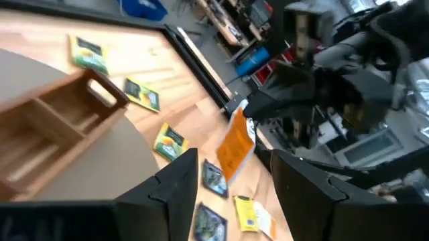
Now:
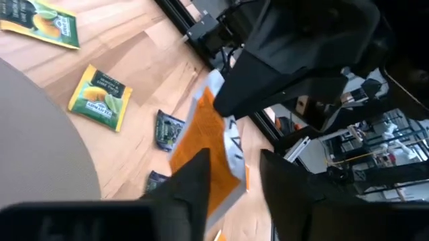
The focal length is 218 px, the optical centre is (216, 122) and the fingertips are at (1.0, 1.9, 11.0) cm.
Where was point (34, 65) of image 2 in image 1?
[138, 120]
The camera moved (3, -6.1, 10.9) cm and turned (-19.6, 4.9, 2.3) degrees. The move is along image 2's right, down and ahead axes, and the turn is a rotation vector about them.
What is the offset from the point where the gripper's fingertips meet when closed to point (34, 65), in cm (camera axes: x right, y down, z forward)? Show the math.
Same point in image 1: (138, 120)
Lens distortion: small
Without the rotation = (138, 120) rotated by (19.6, -4.9, -2.3) degrees = (109, 45)
Shift in x = 109 - 34 = 75 px
Pixels from centre = 109 - 216 = -107 px
Depth = (focal length × move right - pixels from centre × move ahead) / shift = (218 × 3 - (-107) × 10.9) / 75 = (654 - (-1166.3)) / 75 = 1820.3 / 75 = 24.3 cm
Right of the camera ≈ -20.6 cm
Down from the camera ≈ -6.4 cm
Offset = (right, down, depth) - fingertips = (-20.6, -6.4, 24.3) - (1.0, 1.9, 11.0) = (-21.6, -8.3, 13.3) cm
Is that point where the fingertips would close? no
